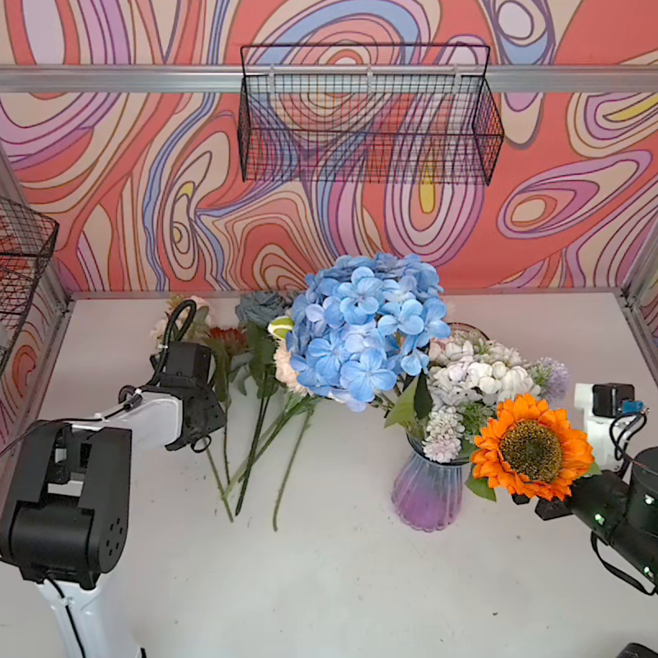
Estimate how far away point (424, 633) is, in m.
0.815
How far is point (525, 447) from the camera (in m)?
0.544
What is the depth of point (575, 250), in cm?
123.0
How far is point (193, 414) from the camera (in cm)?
77.2
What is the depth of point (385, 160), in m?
1.069
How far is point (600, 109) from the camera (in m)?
1.005
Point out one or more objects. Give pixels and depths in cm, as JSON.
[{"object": "blue hydrangea flower stem", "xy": [357, 319], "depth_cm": 55.7}, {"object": "small pastel flower spray", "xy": [284, 327], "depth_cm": 64.2}]
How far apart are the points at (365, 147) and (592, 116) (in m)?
0.385
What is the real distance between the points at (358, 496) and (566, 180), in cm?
68.2
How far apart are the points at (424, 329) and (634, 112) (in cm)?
72.9
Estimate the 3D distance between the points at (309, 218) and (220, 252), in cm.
19.5
